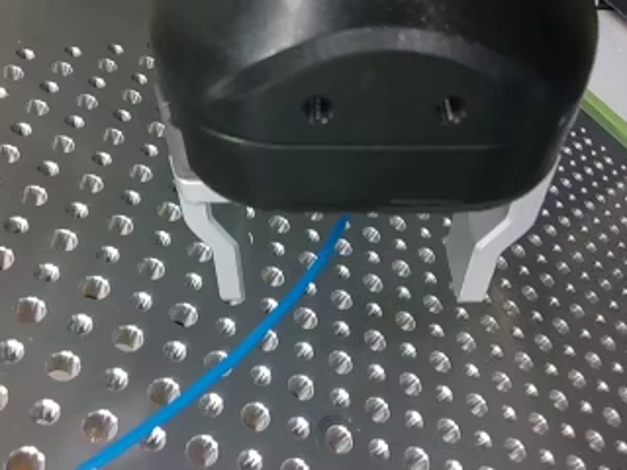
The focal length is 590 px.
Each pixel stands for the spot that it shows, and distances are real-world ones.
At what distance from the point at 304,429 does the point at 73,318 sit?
0.078m

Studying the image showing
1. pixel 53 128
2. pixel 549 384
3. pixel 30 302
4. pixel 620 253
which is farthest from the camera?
pixel 620 253

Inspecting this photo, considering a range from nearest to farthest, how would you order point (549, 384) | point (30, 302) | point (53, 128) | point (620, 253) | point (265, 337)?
point (30, 302), point (265, 337), point (53, 128), point (549, 384), point (620, 253)

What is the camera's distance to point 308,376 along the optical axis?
198 mm

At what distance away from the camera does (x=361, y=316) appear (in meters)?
0.227

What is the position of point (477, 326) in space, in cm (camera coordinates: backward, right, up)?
(-25.3, 7.0, -3.9)

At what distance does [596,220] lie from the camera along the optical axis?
0.366 metres

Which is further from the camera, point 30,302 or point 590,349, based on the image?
point 590,349

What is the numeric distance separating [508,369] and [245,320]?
11.5 centimetres

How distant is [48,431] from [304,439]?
73mm

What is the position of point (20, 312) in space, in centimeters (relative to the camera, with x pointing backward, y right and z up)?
(-16.9, -8.4, -2.2)

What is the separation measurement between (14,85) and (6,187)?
0.173ft

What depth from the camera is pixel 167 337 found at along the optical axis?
183 millimetres

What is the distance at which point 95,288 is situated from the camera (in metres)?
0.187

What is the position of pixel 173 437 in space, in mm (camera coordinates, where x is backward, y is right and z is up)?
(-164, -39, -56)

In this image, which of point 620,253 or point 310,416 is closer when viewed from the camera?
point 310,416

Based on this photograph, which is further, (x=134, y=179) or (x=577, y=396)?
(x=577, y=396)

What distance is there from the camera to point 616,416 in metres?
0.256

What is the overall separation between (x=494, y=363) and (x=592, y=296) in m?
0.098

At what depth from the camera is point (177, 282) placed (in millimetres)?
199

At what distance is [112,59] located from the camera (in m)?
0.261

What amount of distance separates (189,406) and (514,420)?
0.129m

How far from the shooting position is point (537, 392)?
243 millimetres
